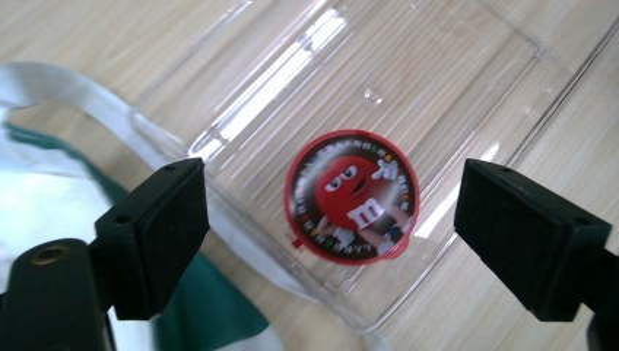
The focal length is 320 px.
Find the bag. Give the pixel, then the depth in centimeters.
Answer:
(44, 198), 17.5 centimeters

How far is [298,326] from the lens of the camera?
215 mm

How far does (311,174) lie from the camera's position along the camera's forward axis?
15.0 centimetres

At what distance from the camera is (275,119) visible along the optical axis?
23.7 cm

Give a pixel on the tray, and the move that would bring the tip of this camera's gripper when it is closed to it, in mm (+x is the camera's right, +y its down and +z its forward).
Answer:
(451, 66), offset (102, -88, 137)

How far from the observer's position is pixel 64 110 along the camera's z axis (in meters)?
0.232

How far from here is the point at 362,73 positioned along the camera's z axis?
9.65 inches

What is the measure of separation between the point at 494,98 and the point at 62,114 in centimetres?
32.7

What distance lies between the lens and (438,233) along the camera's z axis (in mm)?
229

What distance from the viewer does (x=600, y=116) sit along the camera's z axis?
0.812 ft

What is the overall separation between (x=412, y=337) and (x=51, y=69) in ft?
0.967

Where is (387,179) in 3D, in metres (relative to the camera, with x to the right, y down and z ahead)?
(0.037, 0.002, 0.149)

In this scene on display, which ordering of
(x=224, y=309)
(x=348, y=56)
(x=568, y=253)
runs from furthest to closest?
(x=348, y=56), (x=224, y=309), (x=568, y=253)

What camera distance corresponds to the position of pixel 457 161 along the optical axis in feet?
0.779

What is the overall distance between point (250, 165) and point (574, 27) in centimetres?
28.6

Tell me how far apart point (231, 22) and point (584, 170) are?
11.65 inches

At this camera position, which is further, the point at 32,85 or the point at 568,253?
the point at 32,85

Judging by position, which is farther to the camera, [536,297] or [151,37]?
[151,37]

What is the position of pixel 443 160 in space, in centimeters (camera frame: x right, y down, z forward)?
(10.0, -1.2, 23.7)
